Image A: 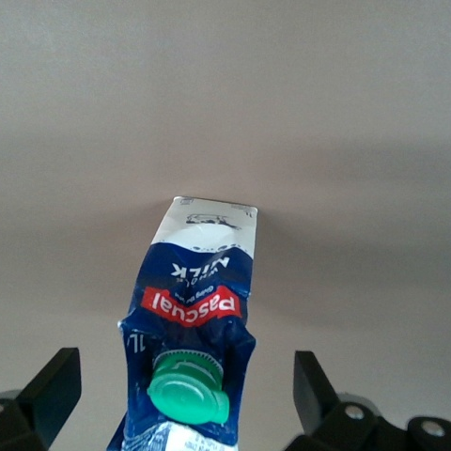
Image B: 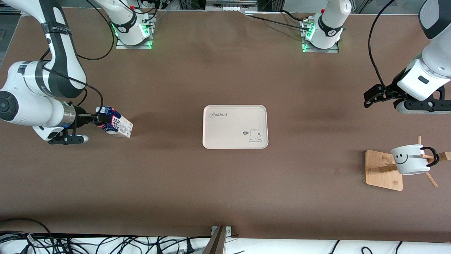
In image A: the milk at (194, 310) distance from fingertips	1 inch
